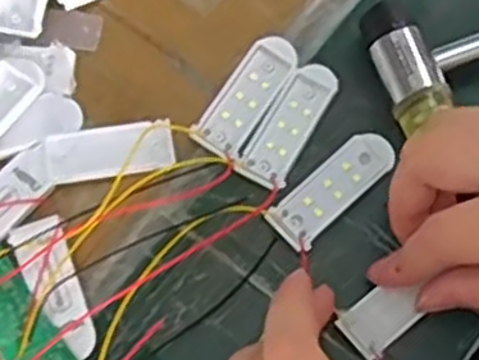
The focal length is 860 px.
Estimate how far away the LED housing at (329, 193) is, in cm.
34.6
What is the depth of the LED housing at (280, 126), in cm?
35.6
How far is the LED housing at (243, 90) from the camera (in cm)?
36.0
